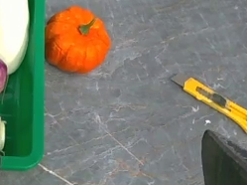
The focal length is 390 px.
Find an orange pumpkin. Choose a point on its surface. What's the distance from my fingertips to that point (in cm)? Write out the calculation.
Where the fingertips would meet: pixel (99, 144), depth ≈ 14.9 cm
Orange pumpkin: pixel (75, 39), depth ≈ 44.2 cm
Ahead = object depth − fingertip depth = 44.2 − 14.9 = 29.3 cm
Right of the fingertips ≈ -3.1 cm
Down from the fingertips ≈ -8.1 cm
Straight-line distance = √(ahead² + right² + down²) = √(29.3² + (-3.1)² + (-8.1)²) = 30.6 cm
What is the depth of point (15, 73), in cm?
44.2
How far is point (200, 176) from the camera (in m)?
0.50
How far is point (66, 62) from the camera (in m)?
0.45
